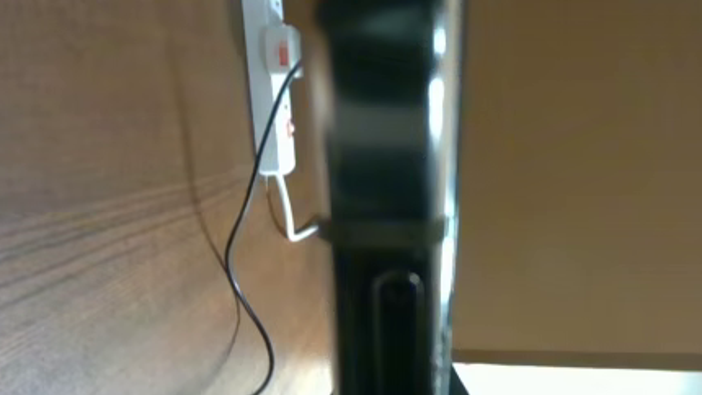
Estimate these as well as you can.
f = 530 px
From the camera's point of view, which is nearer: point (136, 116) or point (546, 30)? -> Point (136, 116)
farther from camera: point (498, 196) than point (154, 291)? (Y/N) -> Y
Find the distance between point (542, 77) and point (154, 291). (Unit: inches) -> Roughly 28.2in
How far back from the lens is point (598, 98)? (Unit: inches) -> Roughly 33.2in
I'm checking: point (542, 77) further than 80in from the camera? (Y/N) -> N
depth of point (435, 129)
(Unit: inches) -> Roughly 1.9in
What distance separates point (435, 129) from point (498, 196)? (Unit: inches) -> Roughly 35.5in
